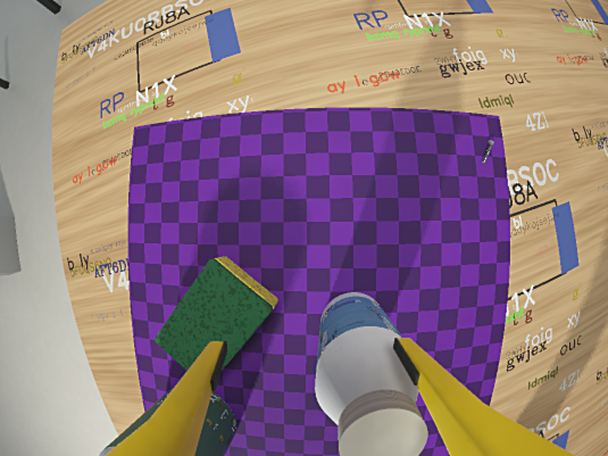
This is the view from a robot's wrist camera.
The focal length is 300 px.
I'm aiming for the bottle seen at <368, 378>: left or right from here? right
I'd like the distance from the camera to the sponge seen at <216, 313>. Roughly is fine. about 20 centimetres
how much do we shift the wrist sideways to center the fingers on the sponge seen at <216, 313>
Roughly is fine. left 6 centimetres
